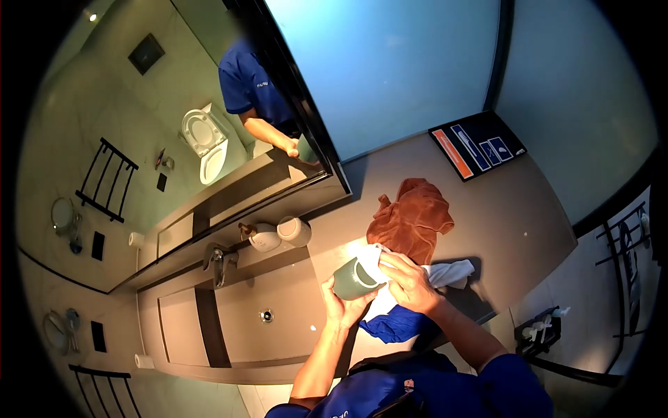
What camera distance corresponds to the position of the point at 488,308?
52.4 centimetres

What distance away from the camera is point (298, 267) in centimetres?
77.6

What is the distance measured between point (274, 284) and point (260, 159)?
0.528 m

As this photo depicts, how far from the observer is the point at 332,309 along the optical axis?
16.30 inches

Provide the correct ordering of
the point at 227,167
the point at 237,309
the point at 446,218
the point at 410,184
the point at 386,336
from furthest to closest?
the point at 227,167, the point at 237,309, the point at 410,184, the point at 446,218, the point at 386,336

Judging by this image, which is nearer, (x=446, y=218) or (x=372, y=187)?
(x=446, y=218)

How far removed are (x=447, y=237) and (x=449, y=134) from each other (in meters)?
0.373

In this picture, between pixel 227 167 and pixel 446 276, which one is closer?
pixel 446 276

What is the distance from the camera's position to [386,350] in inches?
18.93

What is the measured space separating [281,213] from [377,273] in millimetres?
380

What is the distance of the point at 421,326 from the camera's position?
481mm

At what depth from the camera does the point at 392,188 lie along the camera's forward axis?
66.3 cm

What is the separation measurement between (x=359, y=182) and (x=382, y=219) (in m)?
0.164

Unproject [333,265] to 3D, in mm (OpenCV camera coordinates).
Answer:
(-21, 154, 594)

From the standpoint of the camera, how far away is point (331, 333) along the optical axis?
0.404 metres

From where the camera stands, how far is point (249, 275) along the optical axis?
81.4 centimetres

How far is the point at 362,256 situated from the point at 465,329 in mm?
260

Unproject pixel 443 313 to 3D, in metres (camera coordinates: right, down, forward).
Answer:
(0.198, 0.200, 0.347)

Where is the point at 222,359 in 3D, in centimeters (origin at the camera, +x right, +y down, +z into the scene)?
(-49.3, 61.5, 62.5)

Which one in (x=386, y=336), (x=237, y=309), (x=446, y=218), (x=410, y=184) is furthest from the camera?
(x=237, y=309)

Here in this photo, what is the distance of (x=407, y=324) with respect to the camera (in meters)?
0.485

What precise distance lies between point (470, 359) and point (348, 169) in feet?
2.188
